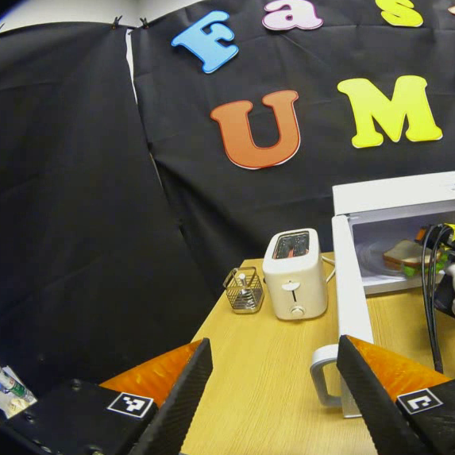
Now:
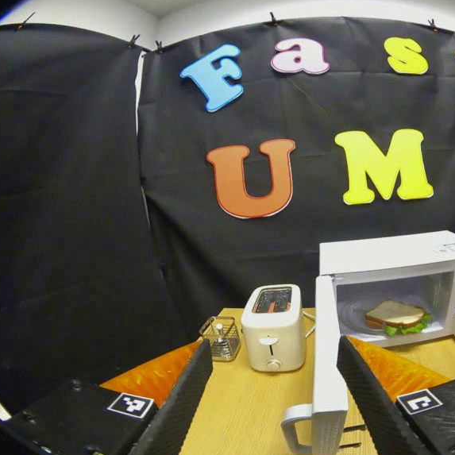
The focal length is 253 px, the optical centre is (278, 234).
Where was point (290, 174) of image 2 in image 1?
[296, 122]
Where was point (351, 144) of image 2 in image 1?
[354, 91]
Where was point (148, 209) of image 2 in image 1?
[158, 172]
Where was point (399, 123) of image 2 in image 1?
[400, 70]
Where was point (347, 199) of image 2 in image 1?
[356, 143]
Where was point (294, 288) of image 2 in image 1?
[312, 232]
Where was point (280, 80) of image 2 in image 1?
[275, 37]
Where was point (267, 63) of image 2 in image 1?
[259, 24]
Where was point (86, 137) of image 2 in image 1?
[87, 115]
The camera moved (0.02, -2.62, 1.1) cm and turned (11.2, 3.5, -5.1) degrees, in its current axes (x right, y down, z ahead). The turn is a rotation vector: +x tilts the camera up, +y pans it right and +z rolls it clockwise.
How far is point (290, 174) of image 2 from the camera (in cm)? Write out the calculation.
In image 1: (296, 122)
Lens distortion: too large to triangulate
Depth ≈ 79.3 cm
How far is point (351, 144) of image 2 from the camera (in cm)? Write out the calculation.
In image 1: (354, 91)
Lens distortion: too large to triangulate
Depth ≈ 77.1 cm
